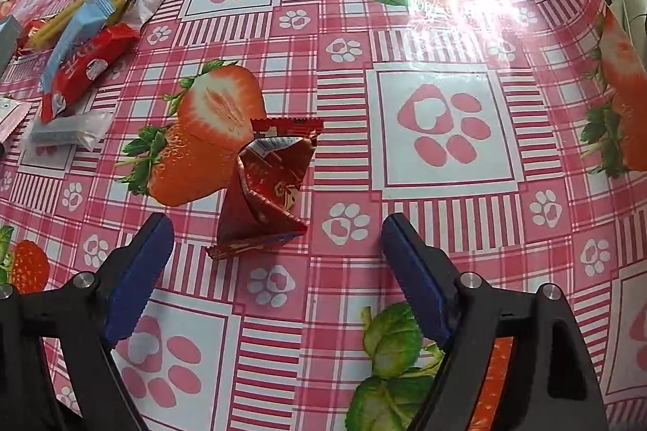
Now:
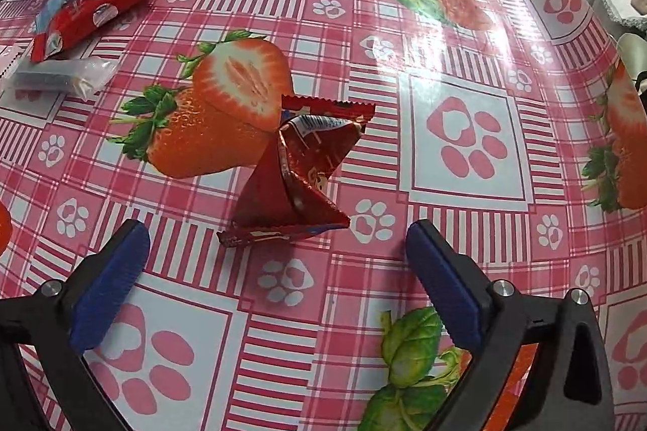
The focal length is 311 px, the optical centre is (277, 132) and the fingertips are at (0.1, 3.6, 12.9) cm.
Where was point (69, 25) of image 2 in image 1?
[68, 84]
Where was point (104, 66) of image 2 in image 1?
[103, 117]
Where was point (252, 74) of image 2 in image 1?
[228, 101]
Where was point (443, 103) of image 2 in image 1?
[415, 93]
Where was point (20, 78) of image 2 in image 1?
[37, 137]
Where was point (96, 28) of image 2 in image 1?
[91, 82]
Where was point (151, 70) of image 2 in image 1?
[142, 113]
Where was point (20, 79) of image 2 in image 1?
[37, 138]
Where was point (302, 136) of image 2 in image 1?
[262, 157]
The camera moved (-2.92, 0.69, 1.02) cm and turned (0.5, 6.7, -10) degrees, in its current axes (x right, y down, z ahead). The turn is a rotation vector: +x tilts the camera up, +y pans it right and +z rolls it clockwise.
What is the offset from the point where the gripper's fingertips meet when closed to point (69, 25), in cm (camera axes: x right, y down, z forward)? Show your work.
Match in image 1: (68, 84)
Lens distortion: large, but it mostly cancels out here
Corrected for the turn = (68, 84) rotated by (-0.5, -6.7, 10) degrees = (24, 40)
Shift in x = 24 - 69 = -45 px
Pixels from centre = 24 - 277 = -253 px
Depth = (focal length × move right - pixels from centre × move ahead) / shift = (311 × (-2.92) - (-253) × 1.02) / (-45) = (-908.12 - (-258.06)) / (-45) = -650.06 / (-45) = 14.4 cm
Right of the camera ≈ -12.1 cm
Down from the camera ≈ -6.2 cm
From the fingertips = (right, down, depth) - fingertips = (-12.1, -6.2, 14.4) - (0.1, 3.6, 12.9) = (-12.2, -9.8, 1.5) cm
If I closed now, would that point be between the fingertips? no
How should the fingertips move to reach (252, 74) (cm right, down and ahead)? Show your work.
Match in image 1: (228, 101)
Lens distortion: small
Corrected for the turn = (228, 101) rotated by (-0.5, -6.7, 10) degrees = (196, 92)
Shift in x = 196 - 252 = -56 px
Pixels from centre = 196 - 277 = -81 px
Depth = (focal length × move right - pixels from centre × move ahead) / shift = (311 × (-2.92) - (-81) × 1.02) / (-56) = (-908.12 - (-82.62)) / (-56) = -825.5 / (-56) = 14.7 cm
Right of the camera = (x - centre x) × depth / focal length = (252 - 277) × 14.7 / 311 = -1.2 cm
Down from the camera = (y - centre y) × depth / focal length = (74 - 132) × 14.7 / 311 = -2.7 cm
From the fingertips = (right, down, depth) - fingertips = (-1.2, -2.7, 14.7) - (0.1, 3.6, 12.9) = (-1.3, -6.3, 1.8) cm
If I closed now, would that point be between the fingertips? no
